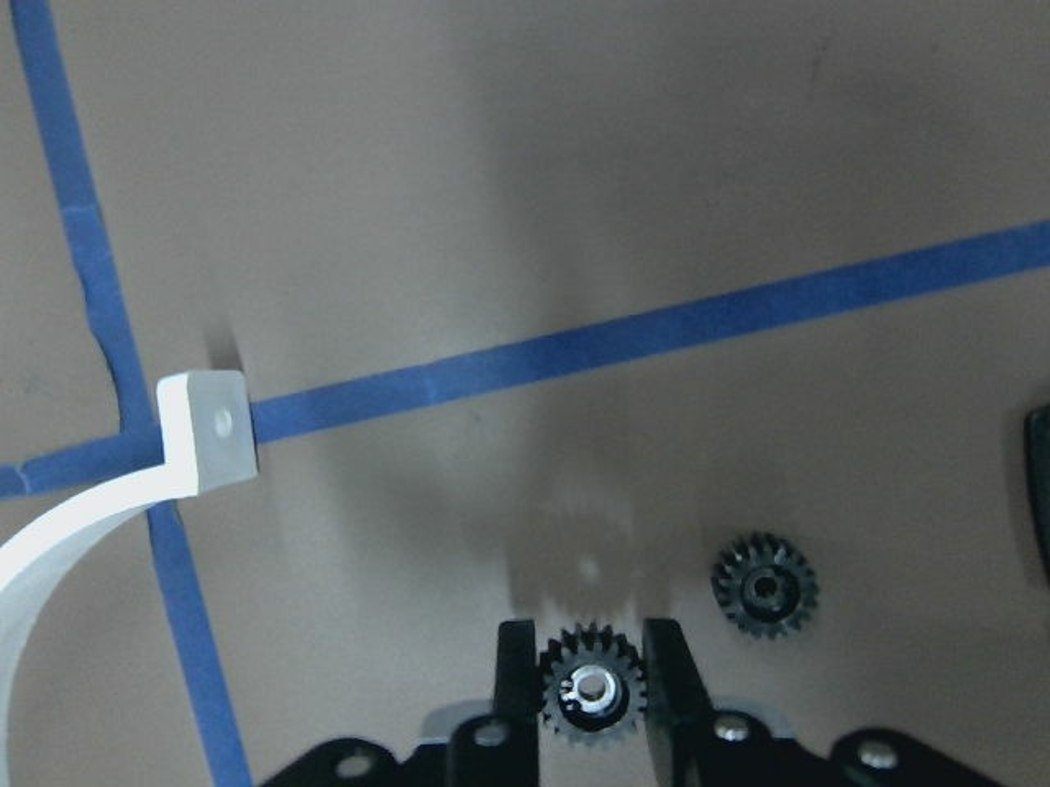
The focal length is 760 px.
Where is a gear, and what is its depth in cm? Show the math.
Position in the image: (763, 581)
Endpoints: (727, 549), (801, 623)
Size in pixels = sqrt((801 - 727)**2 + (623 - 549)**2) = 105 px
Actual size ~ 2.4 cm
Distance = focal length * actual size / size in pixels = 760 * 2.4 / 105 = 17.4 cm
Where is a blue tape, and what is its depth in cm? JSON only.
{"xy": [35, 25], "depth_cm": 17.2}
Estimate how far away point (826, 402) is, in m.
0.171
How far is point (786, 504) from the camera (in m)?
0.173
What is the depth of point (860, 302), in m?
0.168
